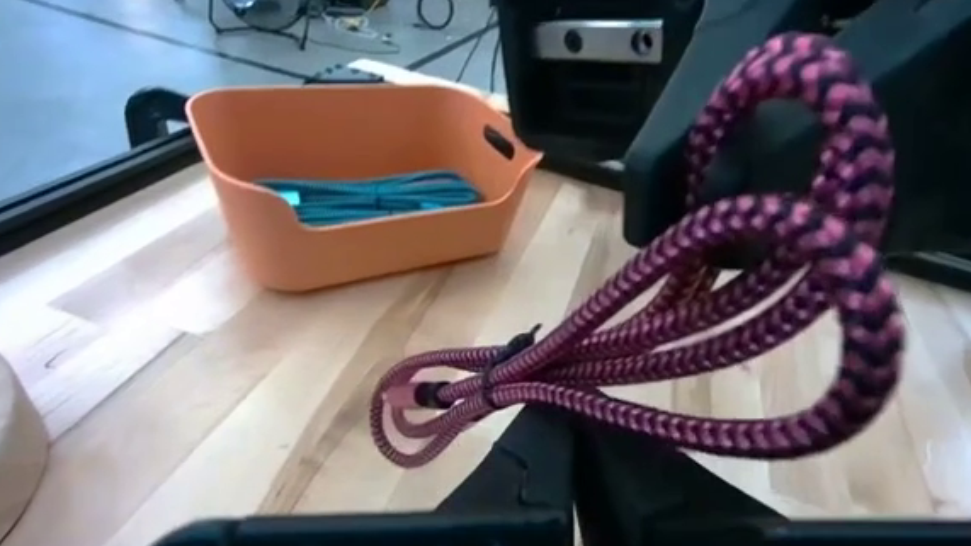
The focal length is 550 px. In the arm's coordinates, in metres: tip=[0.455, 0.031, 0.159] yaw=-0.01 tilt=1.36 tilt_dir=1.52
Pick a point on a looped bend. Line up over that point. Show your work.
Looped bend: at (822, 227)
Where the gripper would land: (574, 404)
Error right in the image ≈ 0.009 m
Error up in the image ≈ -0.031 m, ignoring height (the point only appears above the landing spot because of the viewpoint)
Image right, in the arm's axes = (cos(yaw), sin(yaw)) = (cos(-0.01), sin(-0.01)) = (1.000, -0.010)
Image up, in the arm's axes = (-sin(yaw), cos(yaw)) = (0.010, 1.000)
Move = error right × image right + error up × image up = 0.009 × (1.000, -0.010) + (-0.031) × (0.010, 1.000) = (0.009, -0.031) m
Target = tip + move = (0.455, 0.031) + (0.009, -0.031) = (0.464, 0.000) m
Distance to move = √(0.009² + (-0.031)²) = 0.032 m
Lined up before moving (within 0.02 m)? 0.032 ≥ 0.02, so no
